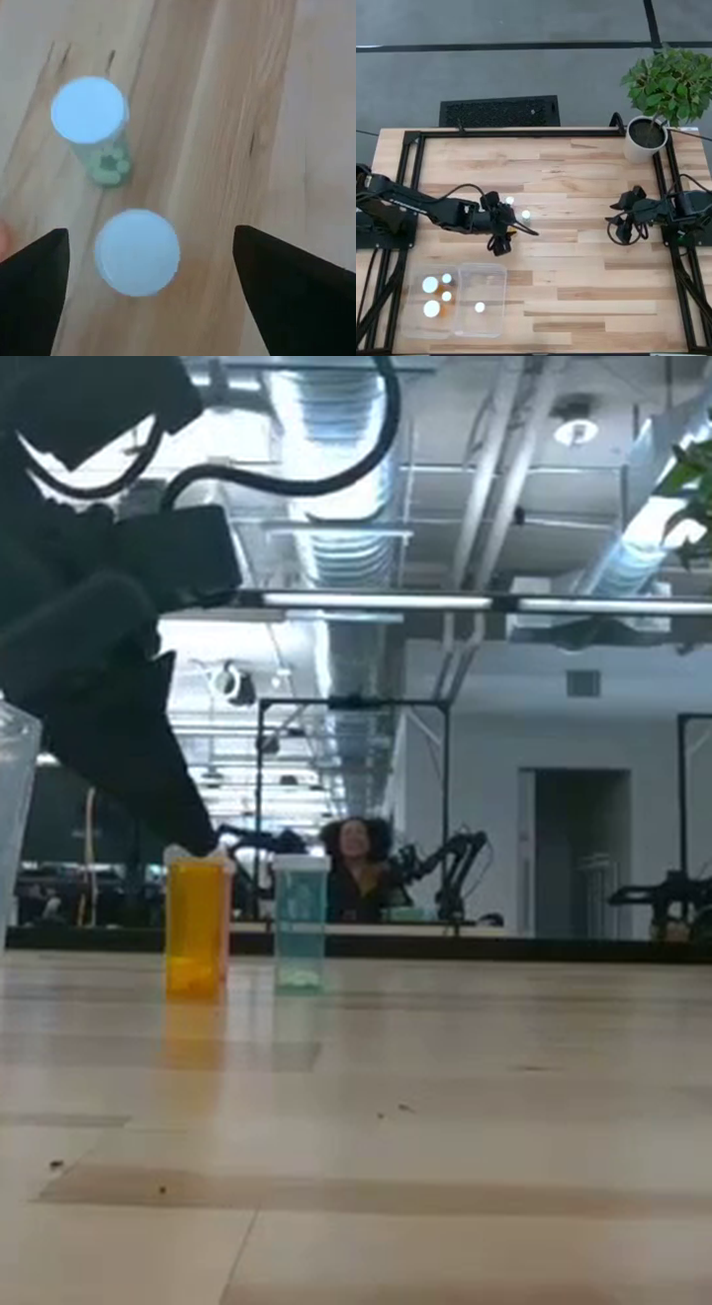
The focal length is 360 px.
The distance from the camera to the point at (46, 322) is 8.0 cm.
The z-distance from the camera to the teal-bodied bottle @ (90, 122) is 12.0 cm.
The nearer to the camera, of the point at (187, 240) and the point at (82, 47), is the point at (187, 240).
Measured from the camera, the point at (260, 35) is 20.8 cm away.
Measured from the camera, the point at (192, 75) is 19.9 cm away.
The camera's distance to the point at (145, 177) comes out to 18.0 cm.
